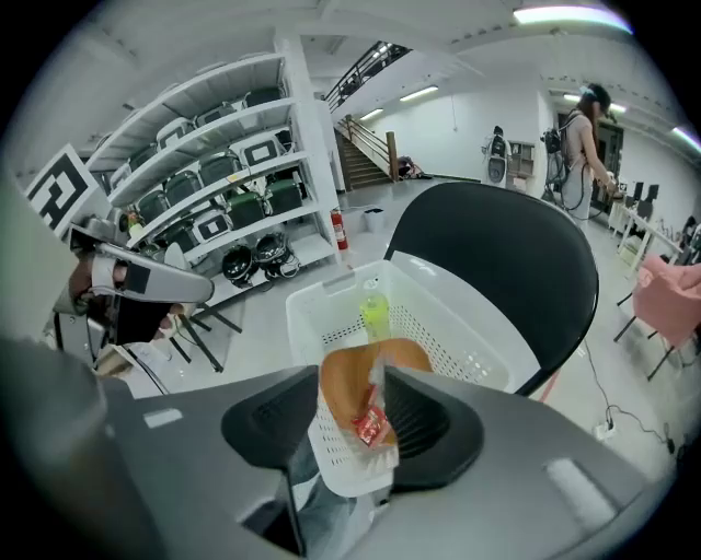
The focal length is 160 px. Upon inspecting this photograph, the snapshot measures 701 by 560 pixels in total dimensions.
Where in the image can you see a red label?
(372, 427)

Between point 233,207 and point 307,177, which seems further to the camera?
point 307,177

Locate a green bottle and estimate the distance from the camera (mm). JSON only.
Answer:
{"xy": [376, 308], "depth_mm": 325}

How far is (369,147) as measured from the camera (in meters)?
3.945

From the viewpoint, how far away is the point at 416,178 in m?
3.933

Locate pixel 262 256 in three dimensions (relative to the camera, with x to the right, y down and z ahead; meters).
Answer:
(-0.776, -0.258, 1.347)

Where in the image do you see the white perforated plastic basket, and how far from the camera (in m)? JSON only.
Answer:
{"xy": [482, 354], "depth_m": 0.189}

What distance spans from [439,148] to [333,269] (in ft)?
14.543

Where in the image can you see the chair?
(505, 242)

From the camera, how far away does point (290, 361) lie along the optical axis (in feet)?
2.959

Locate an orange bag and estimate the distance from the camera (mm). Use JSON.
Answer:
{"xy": [410, 350], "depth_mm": 352}

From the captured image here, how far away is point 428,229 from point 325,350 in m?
0.413

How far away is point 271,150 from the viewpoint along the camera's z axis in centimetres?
94.3

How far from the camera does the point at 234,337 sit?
1106 mm

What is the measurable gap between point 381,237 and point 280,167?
130.1 centimetres

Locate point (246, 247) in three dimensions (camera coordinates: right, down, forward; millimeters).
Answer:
(-1009, -371, 1442)

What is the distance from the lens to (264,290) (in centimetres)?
149.5

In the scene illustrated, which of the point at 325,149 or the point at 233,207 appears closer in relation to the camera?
the point at 233,207

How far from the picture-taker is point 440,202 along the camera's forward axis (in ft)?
0.988

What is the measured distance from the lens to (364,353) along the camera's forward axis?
0.380 metres

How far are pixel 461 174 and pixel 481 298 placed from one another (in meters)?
4.568

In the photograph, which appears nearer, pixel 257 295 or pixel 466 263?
pixel 466 263
